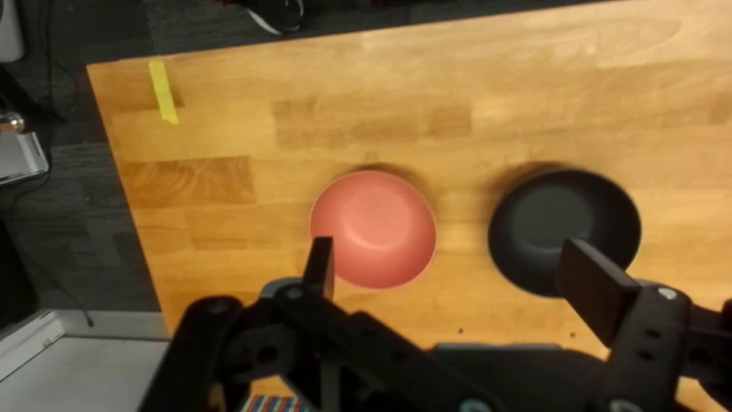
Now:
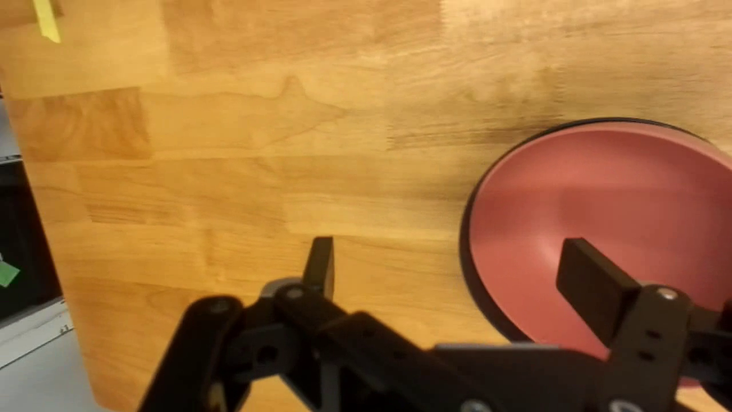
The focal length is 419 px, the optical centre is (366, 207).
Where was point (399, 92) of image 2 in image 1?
[444, 162]
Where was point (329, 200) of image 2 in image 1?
[394, 227]
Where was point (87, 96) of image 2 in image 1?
[200, 161]
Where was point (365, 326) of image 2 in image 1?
on the gripper
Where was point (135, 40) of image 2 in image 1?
[248, 125]
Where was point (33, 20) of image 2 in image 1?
[154, 108]
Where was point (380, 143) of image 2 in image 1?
[431, 192]
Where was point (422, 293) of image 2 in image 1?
[457, 280]
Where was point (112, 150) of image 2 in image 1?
[220, 198]
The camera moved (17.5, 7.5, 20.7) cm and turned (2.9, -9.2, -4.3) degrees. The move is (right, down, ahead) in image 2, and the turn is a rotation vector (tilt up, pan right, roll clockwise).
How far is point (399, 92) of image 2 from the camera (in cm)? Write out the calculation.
In image 1: (444, 162)
Lens distortion: small
With the camera's turn undone = (444, 162) rotated by (-2.9, 9.2, 4.3) degrees = (518, 191)
Parallax in x = 518 - 399 = 119 px
Pixels from centre = 518 - 366 = 152 px
Depth = (focal length * move right - pixels from centre * move ahead) / parallax = (419 * 17.5 - 152 * 20.7) / 119 = (7332.5 - 3146.4) / 119 = 4186.1 / 119 = 35.2 cm
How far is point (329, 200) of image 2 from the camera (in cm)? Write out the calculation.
In image 1: (394, 227)
Lens distortion: small
With the camera's turn undone = (394, 227) rotated by (-2.9, 9.2, 4.3) degrees = (461, 254)
Parallax in x = 461 - 329 = 132 px
Pixels from centre = 461 - 366 = 95 px
Depth = (focal length * move right - pixels from centre * move ahead) / parallax = (419 * 17.5 - 95 * 20.7) / 132 = (7332.5 - 1966.5) / 132 = 5366 / 132 = 40.7 cm
